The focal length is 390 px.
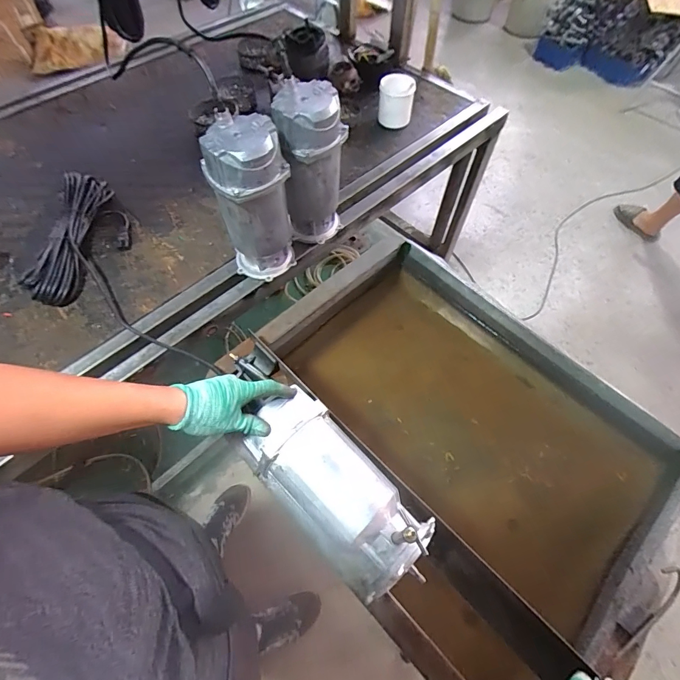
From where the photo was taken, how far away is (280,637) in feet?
3.68

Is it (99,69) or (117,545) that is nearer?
(117,545)

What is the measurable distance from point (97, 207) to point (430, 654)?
116.6cm

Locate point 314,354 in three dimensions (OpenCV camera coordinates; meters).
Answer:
(-0.060, 0.034, 0.911)

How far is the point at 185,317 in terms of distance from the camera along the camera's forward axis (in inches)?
31.74

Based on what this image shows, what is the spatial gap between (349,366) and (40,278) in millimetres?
690

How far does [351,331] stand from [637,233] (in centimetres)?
202.5

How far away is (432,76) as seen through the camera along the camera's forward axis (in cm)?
126.1

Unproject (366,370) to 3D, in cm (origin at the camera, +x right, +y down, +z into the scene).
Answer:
(6.3, 7.1, 91.6)

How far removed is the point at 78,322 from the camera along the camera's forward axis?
79.7 cm

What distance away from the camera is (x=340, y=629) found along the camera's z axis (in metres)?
1.22

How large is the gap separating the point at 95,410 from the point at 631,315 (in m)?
2.18

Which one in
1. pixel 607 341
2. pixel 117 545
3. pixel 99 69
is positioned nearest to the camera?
pixel 117 545

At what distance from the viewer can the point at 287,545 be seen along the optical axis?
1.29 meters

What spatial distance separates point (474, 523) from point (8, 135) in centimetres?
162.3

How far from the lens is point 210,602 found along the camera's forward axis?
0.42 meters

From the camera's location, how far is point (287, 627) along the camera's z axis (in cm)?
113.2

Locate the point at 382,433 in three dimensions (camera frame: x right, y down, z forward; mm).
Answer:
(95, 210, 866)

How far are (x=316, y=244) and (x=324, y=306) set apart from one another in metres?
0.17

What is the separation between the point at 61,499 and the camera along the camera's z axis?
0.38 m

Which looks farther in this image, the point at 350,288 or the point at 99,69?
the point at 99,69

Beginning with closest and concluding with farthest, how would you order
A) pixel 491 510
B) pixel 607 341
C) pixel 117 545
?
1. pixel 117 545
2. pixel 491 510
3. pixel 607 341

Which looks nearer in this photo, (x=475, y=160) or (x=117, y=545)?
(x=117, y=545)
